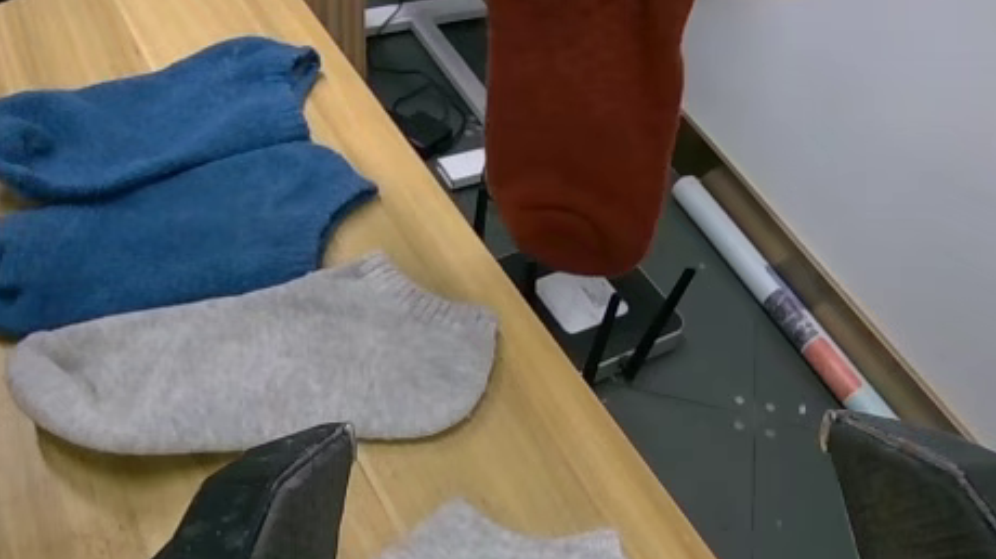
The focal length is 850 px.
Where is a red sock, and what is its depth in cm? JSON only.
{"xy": [590, 1], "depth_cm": 31.0}
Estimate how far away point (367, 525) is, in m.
0.32
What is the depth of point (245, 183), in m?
0.42
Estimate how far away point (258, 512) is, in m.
0.08
